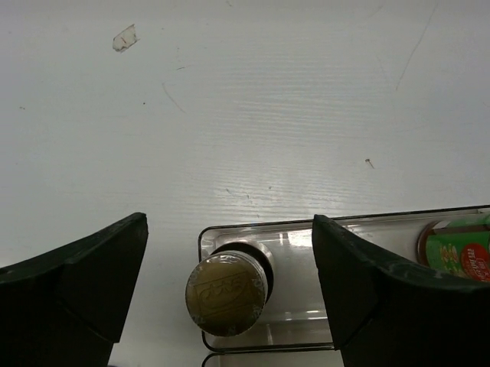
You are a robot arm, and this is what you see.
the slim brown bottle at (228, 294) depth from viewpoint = 9.9 centimeters
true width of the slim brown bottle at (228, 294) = 2.8 centimeters
